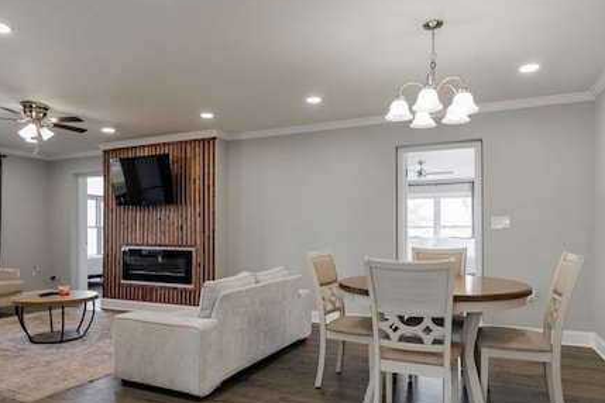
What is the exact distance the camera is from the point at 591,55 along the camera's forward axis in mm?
3524

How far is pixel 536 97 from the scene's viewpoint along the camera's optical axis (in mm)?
4563

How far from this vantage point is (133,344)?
3059 millimetres

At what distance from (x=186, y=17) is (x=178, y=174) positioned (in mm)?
3576

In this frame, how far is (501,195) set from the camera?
4.69 metres

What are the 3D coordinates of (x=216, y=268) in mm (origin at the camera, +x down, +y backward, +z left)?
(935, -5846, 1195)

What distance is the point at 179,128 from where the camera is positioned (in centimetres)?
587

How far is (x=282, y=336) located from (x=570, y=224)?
3088 millimetres

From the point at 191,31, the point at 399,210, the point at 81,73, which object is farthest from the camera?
the point at 399,210

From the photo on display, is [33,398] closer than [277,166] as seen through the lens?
Yes

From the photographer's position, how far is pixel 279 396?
2.93m

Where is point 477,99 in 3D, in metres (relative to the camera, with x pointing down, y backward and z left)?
(-1.04, -4.61, -1.80)

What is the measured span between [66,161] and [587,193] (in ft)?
25.7

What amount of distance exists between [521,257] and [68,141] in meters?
6.38

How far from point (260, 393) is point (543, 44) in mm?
3274

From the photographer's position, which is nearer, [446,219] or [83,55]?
[83,55]

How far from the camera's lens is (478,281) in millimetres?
3101

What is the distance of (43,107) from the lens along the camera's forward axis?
461 centimetres

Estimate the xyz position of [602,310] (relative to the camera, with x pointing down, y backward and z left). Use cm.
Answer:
(103, -402, -279)

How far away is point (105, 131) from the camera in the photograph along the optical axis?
19.5 ft

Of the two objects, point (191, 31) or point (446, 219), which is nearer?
point (191, 31)

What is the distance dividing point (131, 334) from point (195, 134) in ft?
11.6

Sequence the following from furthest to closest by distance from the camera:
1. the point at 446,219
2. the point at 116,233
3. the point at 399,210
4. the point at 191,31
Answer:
the point at 446,219, the point at 116,233, the point at 399,210, the point at 191,31
